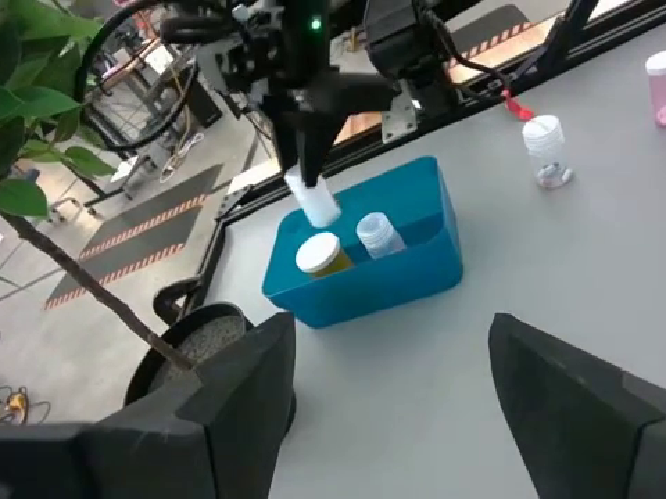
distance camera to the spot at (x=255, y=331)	94 millimeters
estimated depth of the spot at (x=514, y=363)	89 millimeters
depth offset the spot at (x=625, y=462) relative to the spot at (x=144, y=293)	-2690 millimeters
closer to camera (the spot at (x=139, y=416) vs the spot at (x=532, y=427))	the spot at (x=139, y=416)
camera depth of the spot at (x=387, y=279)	387 millimeters
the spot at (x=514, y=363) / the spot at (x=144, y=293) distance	2914 millimeters
